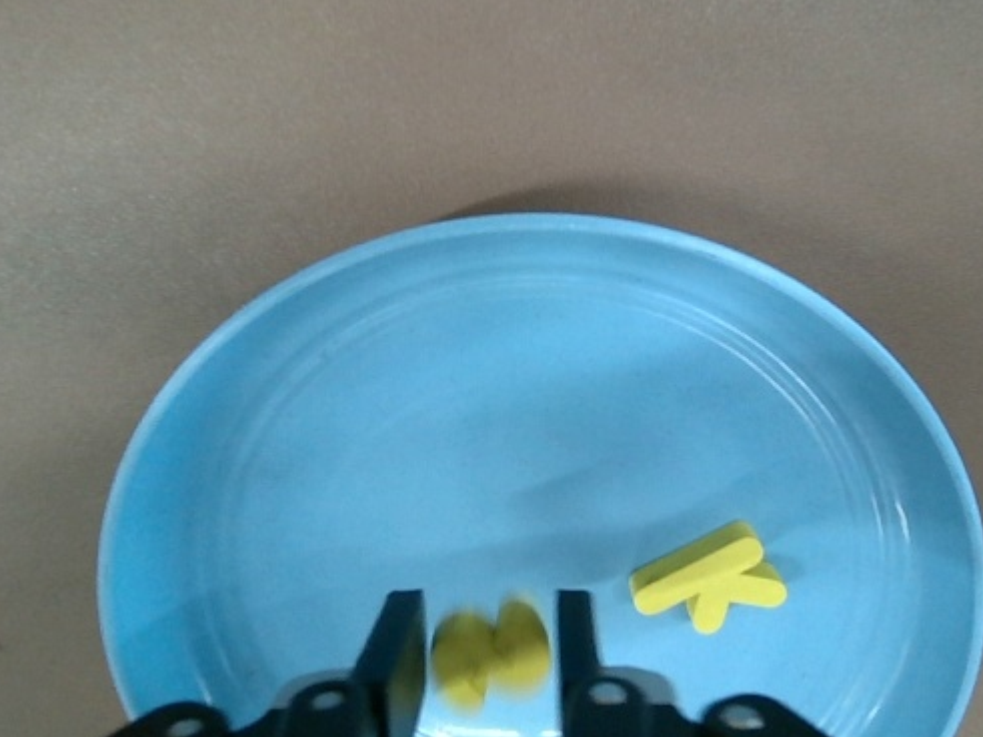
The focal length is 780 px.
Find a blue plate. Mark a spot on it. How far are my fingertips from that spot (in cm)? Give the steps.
Where the fingertips would meet: at (490, 634), depth ≈ 16.4 cm
Blue plate: at (477, 411), depth ≈ 17.7 cm
Forward = object depth − fingertip depth = 17.7 − 16.4 = 1.3 cm
Right of the fingertips ≈ -0.4 cm
Down from the fingertips ≈ -4.6 cm
Total distance = √(forward² + right² + down²) = √(1.3² + (-0.4)² + (-4.6)²) = 4.8 cm
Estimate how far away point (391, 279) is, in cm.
15.7
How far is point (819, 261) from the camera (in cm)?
17.0
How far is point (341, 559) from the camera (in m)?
0.189
